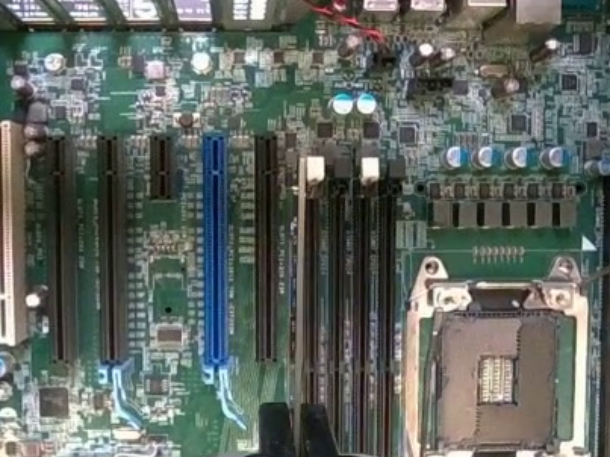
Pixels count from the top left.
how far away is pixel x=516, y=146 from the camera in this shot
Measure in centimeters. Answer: 25.2 cm
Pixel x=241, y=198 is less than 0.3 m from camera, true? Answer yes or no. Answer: yes
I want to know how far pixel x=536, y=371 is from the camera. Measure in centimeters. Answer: 25.4 cm
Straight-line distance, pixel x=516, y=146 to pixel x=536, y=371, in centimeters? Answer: 9.3 cm
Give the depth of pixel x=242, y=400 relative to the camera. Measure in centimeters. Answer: 24.2 cm
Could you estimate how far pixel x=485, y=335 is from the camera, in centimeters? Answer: 25.1 cm
